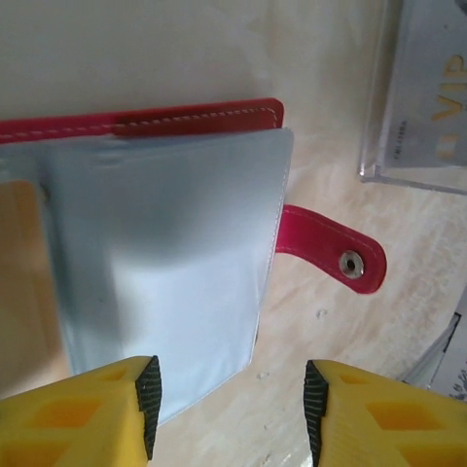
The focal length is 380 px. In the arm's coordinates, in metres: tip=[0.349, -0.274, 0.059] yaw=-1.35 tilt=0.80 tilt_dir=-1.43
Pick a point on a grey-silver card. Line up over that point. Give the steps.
Grey-silver card: at (460, 78)
Spot straight below the gripper: (172, 328)
Error right in the picture ≈ 0.145 m
Error up in the picture ≈ 0.056 m
Picture right, in the arm's axes = (cos(yaw), sin(yaw)) = (cos(-1.35), sin(-1.35)) = (0.219, -0.976)
Picture up, in the arm's axes = (-sin(yaw), cos(yaw)) = (0.976, 0.219)
Move = error right · picture right + error up · picture up = 0.145 · (0.219, -0.976) + 0.056 · (0.976, 0.219) = (0.086, -0.129) m
New position = tip + move = (0.349, -0.274) + (0.086, -0.129) = (0.435, -0.403) m
Length of the move = √(0.086² + (-0.129)²) = 0.155 m
Already lined up (within 0.02 m)? 0.155 ≥ 0.02, so no
